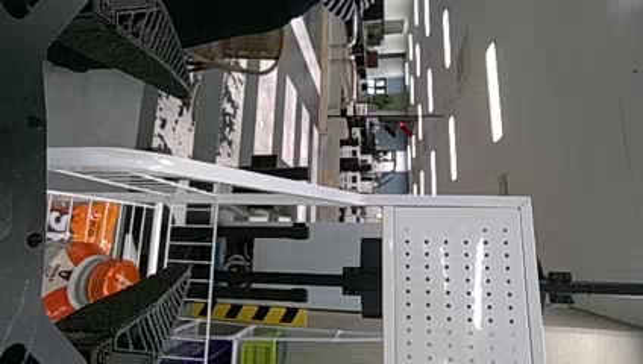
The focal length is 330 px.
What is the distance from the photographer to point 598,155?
7.272 ft

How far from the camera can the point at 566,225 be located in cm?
257.0

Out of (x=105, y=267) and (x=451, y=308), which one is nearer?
(x=105, y=267)

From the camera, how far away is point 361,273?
1325 mm

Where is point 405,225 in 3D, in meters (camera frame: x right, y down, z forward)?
(0.113, 0.060, 0.441)

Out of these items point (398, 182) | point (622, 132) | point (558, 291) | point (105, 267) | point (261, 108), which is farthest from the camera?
point (398, 182)

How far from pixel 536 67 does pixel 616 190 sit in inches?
60.69

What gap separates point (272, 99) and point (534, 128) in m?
2.81

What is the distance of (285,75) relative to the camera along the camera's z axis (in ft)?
15.10

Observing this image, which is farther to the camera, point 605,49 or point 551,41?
point 551,41

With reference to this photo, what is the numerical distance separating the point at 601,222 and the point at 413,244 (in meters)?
2.47

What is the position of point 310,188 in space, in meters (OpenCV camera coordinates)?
(-0.013, 0.009, 0.381)

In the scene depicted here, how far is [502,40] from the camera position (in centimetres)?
389.8

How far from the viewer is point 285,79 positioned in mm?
4600

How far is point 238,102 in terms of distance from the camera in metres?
3.01

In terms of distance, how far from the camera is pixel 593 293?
3.785 ft

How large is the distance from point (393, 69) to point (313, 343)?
27.679 ft
